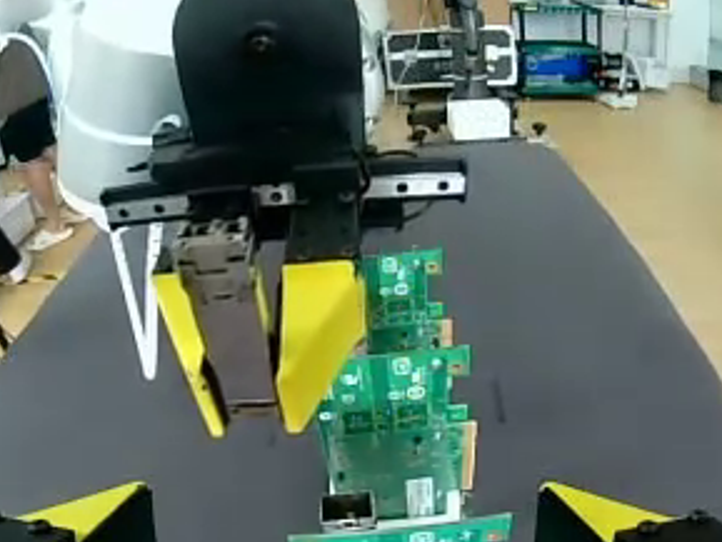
Q1. Find the depth of point x=428, y=56.
A1. 3.11 m

Q2. How far is point x=700, y=318 from me, looking through this camera?
A2. 1.44 m

Q3. For this image, determine the depth of point x=343, y=131.
A3. 0.17 m

Q4. Point x=173, y=375 — depth?
A4. 0.43 m

Q5. Estimate the camera's range to point x=313, y=271.
A5. 0.14 m

Q6. Estimate the true distance between point x=173, y=375 and point x=343, y=131.
A6. 0.33 m

